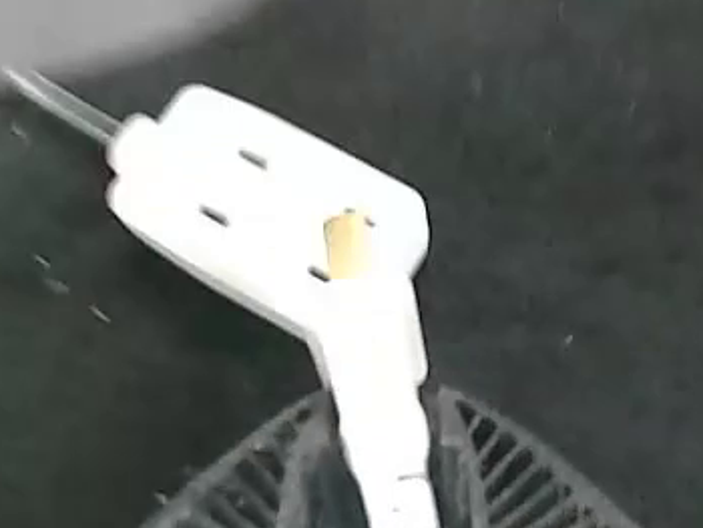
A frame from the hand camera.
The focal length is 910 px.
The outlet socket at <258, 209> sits 15.6 cm from the camera.
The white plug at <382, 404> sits 12.2 cm from the camera.
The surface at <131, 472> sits 16.5 cm from the camera.
